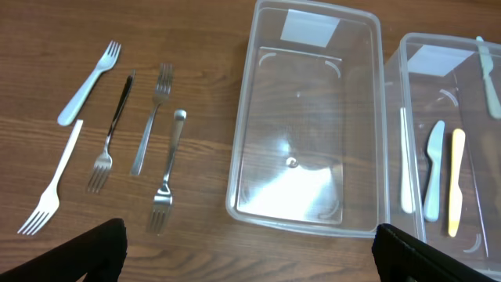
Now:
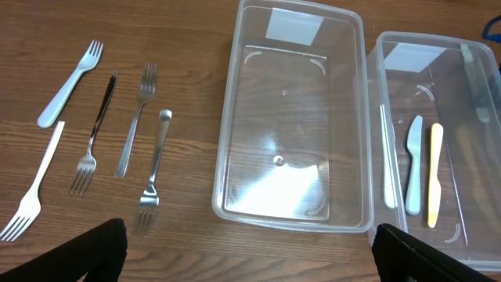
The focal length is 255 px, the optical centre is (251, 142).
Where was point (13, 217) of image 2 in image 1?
[33, 211]
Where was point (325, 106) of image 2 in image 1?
[340, 108]
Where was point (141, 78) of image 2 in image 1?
[157, 79]
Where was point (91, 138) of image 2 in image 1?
[108, 137]
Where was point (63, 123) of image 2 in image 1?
[81, 122]
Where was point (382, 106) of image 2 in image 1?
[403, 109]
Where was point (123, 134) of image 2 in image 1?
[138, 133]
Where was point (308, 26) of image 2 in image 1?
[323, 27]
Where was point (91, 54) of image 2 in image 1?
[110, 55]
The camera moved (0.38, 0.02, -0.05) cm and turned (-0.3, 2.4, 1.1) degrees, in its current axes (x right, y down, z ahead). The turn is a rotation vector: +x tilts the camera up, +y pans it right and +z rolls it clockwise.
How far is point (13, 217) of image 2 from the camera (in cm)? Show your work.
Same point in image 1: (33, 211)
Lens distortion: small
Without the rotation = (33, 211) rotated by (0.3, -2.4, -1.1) degrees = (16, 217)
Shift in x = 16 - 13 = 3 px, too small to triangulate
Depth by eye ≈ 33.0 cm
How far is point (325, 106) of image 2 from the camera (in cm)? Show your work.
Same point in image 1: (340, 108)
Lens distortion: small
Without the rotation = (340, 108) rotated by (0.3, -2.4, -1.1) degrees = (328, 106)
Shift in x = 328 - 325 = 3 px, too small to triangulate
Depth by eye ≈ 43.7 cm
